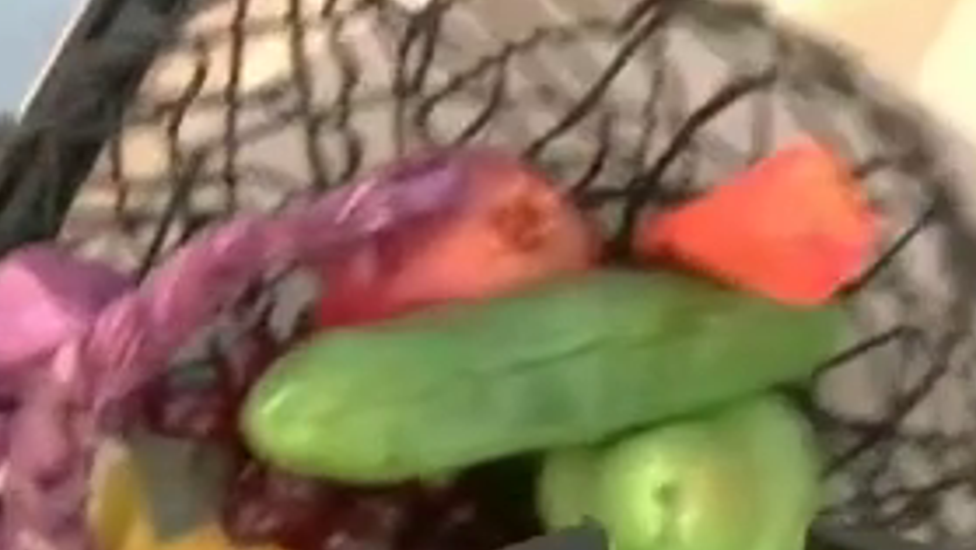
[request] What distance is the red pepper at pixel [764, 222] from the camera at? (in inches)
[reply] Roughly 10.2 in.
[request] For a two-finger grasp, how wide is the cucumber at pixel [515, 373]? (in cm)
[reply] About 4.0 cm, judging by the image.
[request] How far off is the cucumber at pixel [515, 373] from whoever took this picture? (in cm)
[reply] 26.1 cm.
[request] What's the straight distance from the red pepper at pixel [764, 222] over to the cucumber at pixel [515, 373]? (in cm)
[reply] Approximately 6.6 cm.
